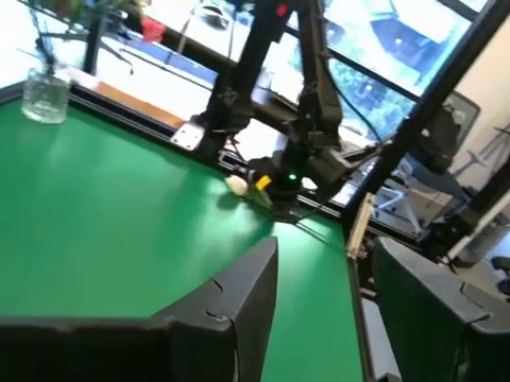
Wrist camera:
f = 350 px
How long does the vase measure from end to end (inches)? Answer in a sentence.
End to end, the vase spans about 3.9 inches.
